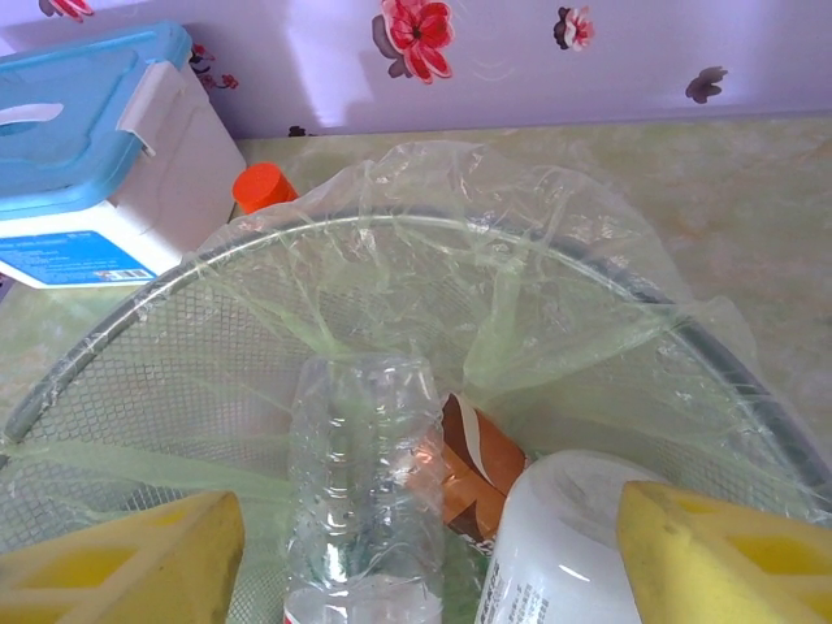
Q: How far is the bin @ (169,351) from the end effector fingertips?
A: 144 millimeters
Q: what's the side-to-side gap from the fingers to the white bottle @ (572,553)
A: Right 46 millimeters
Q: How far should the fingers shift up or down, in the wrist frame, to be in line with the white bottle @ (572,553)?
A: Down 62 millimeters
Q: How much farther forward along the gripper's axis is the white bottle @ (572,553) than the fingertips?
A: 43 millimeters
